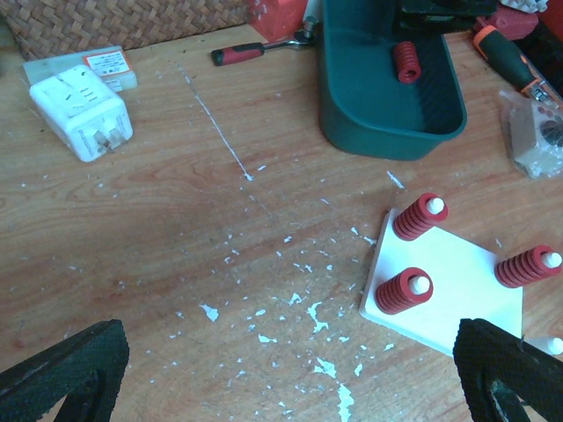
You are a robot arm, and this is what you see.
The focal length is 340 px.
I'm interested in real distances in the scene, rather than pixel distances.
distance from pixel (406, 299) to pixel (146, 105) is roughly 32.8 cm
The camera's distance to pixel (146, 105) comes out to 37.3 cm.
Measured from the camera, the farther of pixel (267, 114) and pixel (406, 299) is pixel (267, 114).
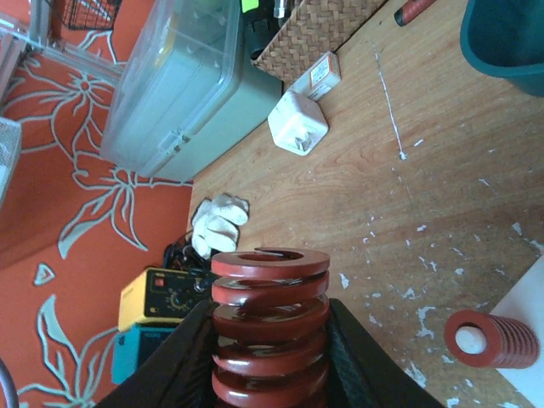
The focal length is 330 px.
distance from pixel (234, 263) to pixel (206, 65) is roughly 45.1 cm
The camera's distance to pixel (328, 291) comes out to 36.6 cm.
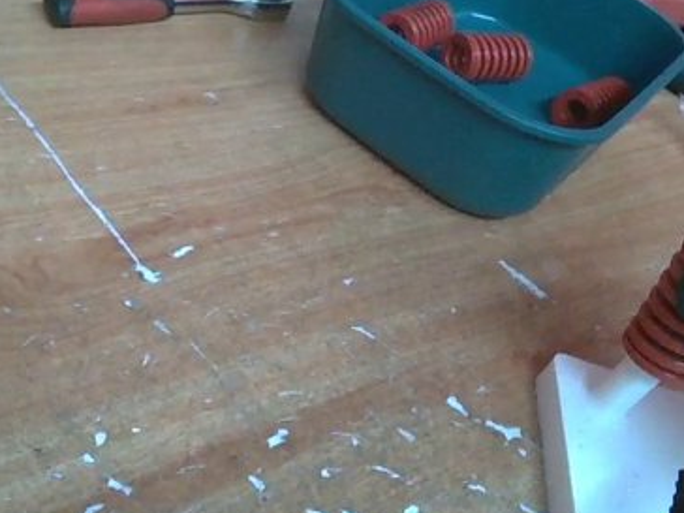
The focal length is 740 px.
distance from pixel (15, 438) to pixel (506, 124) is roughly 22.3 cm
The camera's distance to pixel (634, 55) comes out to 48.7 cm.
